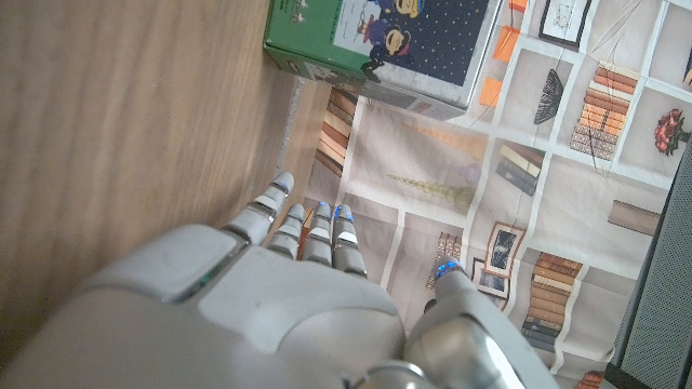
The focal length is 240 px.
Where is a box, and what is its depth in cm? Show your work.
Location: (397, 50)
Opposite edges: (275, 59), (482, 59)
Span in the image = 482 - 275 = 207 px
Actual span ≈ 15.2 cm
Distance = focal length * actual span / span in the image = 240 * 15.2 / 207 = 17.6 cm
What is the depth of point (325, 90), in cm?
45.5
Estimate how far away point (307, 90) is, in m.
0.317
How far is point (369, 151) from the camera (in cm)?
54.6
